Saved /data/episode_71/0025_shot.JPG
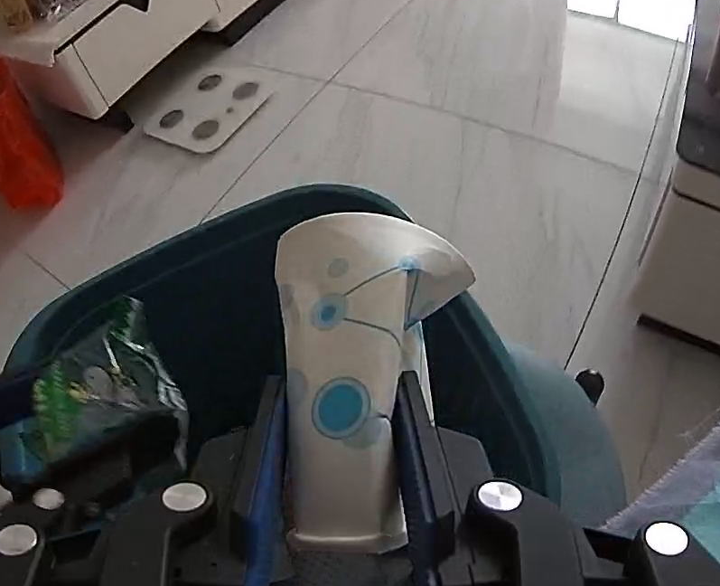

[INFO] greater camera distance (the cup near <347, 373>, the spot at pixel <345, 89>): The spot at pixel <345, 89>
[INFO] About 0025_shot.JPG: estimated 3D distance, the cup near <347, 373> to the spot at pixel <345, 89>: 1.3 m
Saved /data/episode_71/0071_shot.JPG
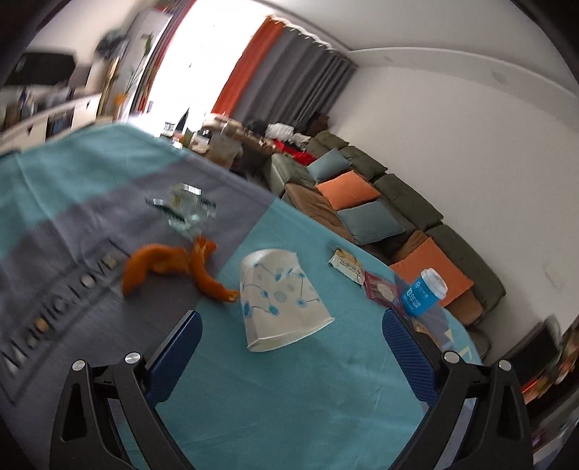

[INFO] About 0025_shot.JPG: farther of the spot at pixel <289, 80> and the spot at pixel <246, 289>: The spot at pixel <289, 80>
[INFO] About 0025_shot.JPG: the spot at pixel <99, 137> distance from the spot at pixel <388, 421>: 1.5 m
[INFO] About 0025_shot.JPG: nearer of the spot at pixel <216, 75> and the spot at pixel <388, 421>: The spot at pixel <388, 421>
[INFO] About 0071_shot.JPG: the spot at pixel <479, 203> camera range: 1.2 m
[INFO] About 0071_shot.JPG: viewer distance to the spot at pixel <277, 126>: 2.7 m
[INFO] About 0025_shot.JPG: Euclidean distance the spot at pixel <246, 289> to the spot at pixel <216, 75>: 1.3 m
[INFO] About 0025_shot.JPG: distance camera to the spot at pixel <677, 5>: 1.4 m
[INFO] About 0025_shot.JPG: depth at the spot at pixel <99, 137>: 1.4 m
